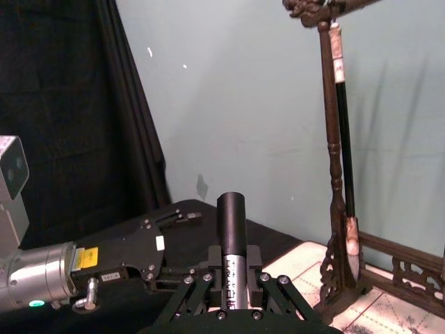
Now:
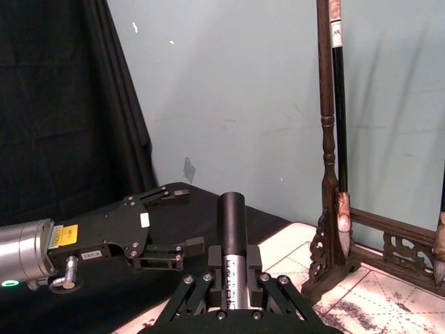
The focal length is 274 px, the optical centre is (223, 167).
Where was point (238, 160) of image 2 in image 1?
[249, 179]
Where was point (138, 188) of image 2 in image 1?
[152, 204]
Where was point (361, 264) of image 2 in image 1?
[373, 287]
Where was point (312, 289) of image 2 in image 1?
[323, 312]
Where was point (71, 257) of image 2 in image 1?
[92, 279]
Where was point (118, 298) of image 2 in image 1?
[134, 317]
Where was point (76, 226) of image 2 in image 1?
[96, 249]
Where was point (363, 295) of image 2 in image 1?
[375, 318]
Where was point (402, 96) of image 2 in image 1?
[407, 121]
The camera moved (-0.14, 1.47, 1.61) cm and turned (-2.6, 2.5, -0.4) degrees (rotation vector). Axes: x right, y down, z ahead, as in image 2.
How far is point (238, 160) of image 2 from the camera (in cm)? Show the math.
In image 1: (249, 179)
Lens distortion: small
With the camera's turn undone = (249, 179) rotated by (2.6, -2.5, 0.4) degrees = (237, 167)
Parallax in y = 167 - 160 = 7 px, too small to triangulate
Depth by eye ~ 57.3 cm
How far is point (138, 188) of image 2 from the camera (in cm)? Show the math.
In image 1: (152, 204)
Lens distortion: small
With the camera's turn undone = (152, 204) rotated by (2.6, -2.5, 0.4) degrees = (139, 191)
Parallax in y = 191 - 188 = 3 px, too small to triangulate
Depth by eye ~ 86.7 cm
